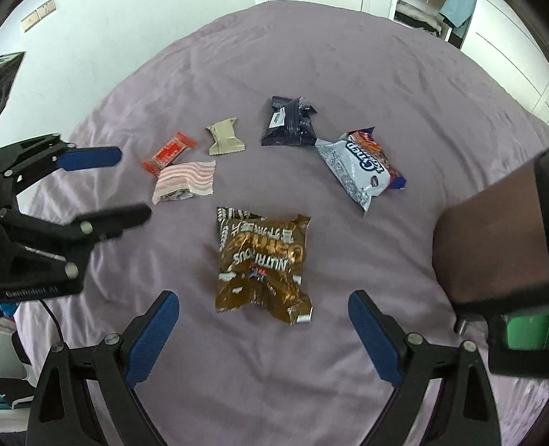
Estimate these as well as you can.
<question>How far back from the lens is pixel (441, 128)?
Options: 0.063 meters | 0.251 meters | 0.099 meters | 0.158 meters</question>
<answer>0.251 meters</answer>
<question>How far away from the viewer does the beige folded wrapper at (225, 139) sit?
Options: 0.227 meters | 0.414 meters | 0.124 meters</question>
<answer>0.227 meters</answer>
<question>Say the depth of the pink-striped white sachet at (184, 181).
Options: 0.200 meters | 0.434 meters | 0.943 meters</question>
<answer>0.200 meters</answer>
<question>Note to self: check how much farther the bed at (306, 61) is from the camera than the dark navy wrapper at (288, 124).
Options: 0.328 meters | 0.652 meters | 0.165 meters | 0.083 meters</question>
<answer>0.083 meters</answer>
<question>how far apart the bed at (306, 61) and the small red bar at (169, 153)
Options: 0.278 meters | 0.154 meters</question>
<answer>0.278 meters</answer>
